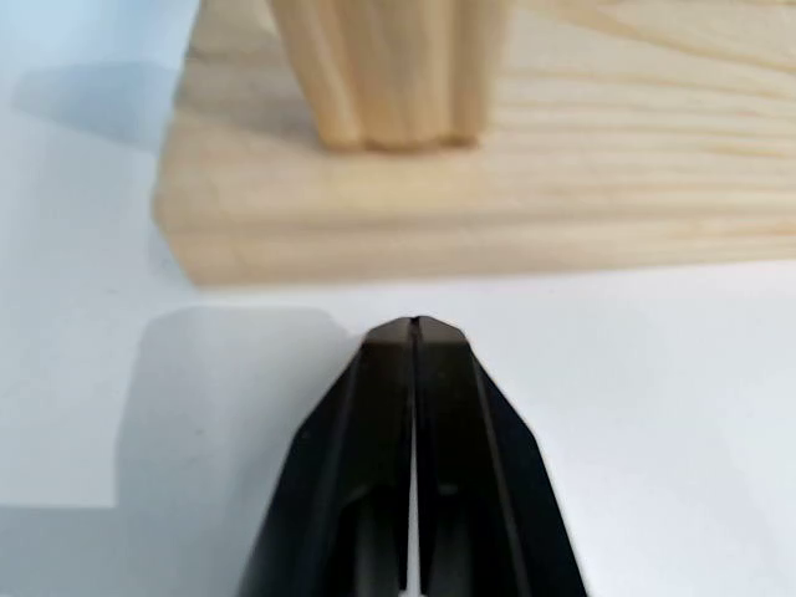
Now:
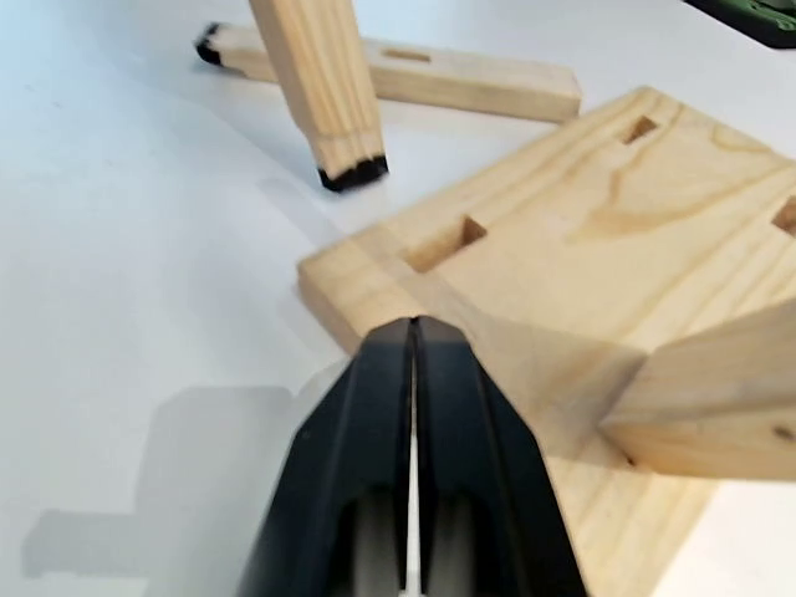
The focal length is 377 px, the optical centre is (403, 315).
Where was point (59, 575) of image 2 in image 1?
out of view
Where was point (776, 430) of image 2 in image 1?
moved
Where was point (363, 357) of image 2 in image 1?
on the gripper
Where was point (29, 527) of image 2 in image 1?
out of view
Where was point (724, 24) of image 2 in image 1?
out of view
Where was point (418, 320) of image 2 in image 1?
on the gripper
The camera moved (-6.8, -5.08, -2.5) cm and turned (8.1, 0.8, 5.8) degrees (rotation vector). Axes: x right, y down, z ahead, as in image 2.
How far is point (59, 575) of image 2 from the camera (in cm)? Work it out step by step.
In image 1: out of view, so can't triangulate
Depth ~ 9.4 cm
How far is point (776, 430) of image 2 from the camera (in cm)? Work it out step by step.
In image 1: it moved, so can't triangulate
Depth ~ 7.3 cm
